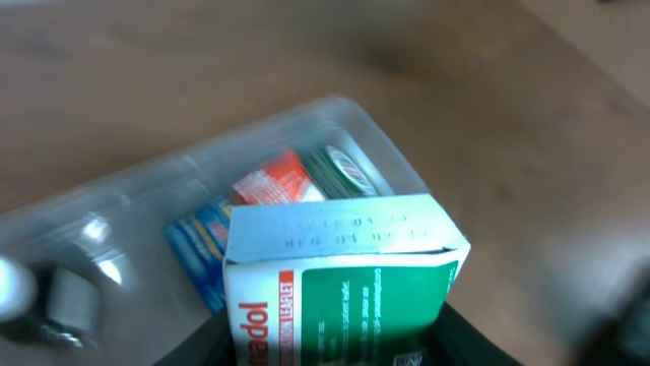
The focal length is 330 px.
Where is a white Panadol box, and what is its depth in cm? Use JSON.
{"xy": [341, 265], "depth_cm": 6.1}
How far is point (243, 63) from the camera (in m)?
0.454
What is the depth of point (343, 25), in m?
0.552
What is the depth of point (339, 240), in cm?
6.5
